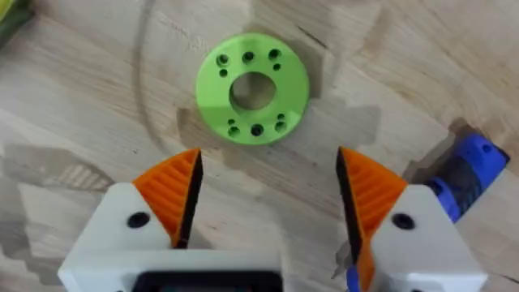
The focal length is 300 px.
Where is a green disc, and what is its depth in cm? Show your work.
Pixel: (251, 53)
Opposite edges: (196, 89), (308, 89)
Size in pixels = 308 - 196 = 112 px
Real size ~ 8.5 cm
Distance = focal length * real size / size in pixels = 300 * 8.5 / 112 = 22.8 cm
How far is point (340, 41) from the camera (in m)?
0.233
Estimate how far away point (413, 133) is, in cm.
27.3
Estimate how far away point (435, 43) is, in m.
0.237
